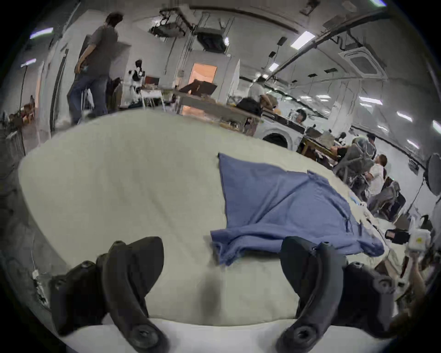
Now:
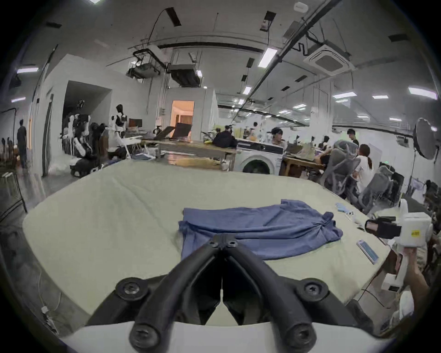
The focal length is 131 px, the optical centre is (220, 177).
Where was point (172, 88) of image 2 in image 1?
[195, 50]
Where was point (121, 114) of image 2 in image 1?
[139, 69]
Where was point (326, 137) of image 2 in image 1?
[343, 134]
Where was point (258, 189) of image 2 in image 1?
[282, 157]
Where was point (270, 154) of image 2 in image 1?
[292, 131]
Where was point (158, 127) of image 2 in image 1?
[176, 87]
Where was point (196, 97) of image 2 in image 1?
[219, 63]
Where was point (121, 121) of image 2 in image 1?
[138, 77]
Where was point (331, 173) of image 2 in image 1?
[345, 166]
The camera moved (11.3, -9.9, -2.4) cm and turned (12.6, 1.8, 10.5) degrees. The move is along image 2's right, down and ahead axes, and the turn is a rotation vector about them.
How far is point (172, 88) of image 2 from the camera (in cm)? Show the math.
In image 1: (195, 50)
Lens distortion: too large to triangulate
Depth ≈ 517.8 cm
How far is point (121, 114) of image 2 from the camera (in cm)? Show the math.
In image 1: (139, 69)
Lens distortion: too large to triangulate
Depth ≈ 258.6 cm
